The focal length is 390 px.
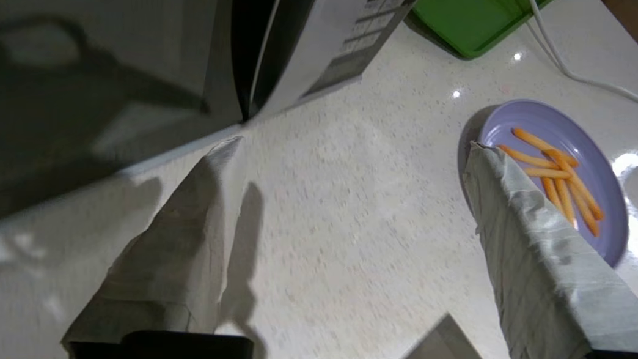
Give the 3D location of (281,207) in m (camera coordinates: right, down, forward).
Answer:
(-0.030, 0.022, 0.314)

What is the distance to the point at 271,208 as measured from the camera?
12.27 inches

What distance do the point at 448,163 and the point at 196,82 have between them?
0.264 meters

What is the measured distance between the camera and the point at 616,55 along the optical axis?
0.565m

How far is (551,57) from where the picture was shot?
51.9 cm

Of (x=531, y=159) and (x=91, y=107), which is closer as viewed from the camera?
(x=91, y=107)

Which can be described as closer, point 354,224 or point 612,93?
point 354,224

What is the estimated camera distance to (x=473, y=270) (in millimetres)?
351

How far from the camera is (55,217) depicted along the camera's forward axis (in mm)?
257

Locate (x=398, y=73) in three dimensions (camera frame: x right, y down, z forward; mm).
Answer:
(84, -113, 419)

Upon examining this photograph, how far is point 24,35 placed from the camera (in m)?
0.130

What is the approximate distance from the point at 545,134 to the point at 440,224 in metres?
0.192

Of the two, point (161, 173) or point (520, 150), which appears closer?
point (161, 173)

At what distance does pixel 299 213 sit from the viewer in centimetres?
31.7

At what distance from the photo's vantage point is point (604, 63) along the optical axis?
1.803 ft

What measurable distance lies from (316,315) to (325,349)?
24 millimetres

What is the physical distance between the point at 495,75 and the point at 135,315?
1.610ft
